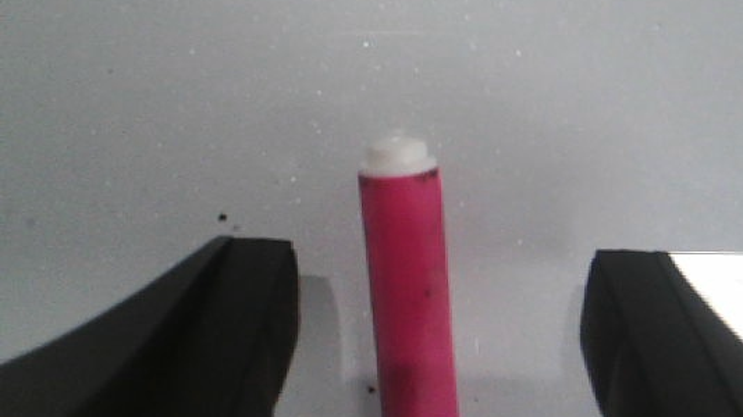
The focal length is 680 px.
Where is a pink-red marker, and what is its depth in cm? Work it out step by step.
Pixel: (406, 321)
Endpoints: (373, 323), (451, 317)
Size in the image = √((451 − 373)² + (323 − 317)²) = 78 px
Actual size ≈ 1.6 cm
Depth = focal length × actual size ÷ size in the image = 680 × 1.6 ÷ 78 = 13.9 cm
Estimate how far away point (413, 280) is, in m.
0.136
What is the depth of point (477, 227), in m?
0.144
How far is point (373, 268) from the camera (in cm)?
13.9
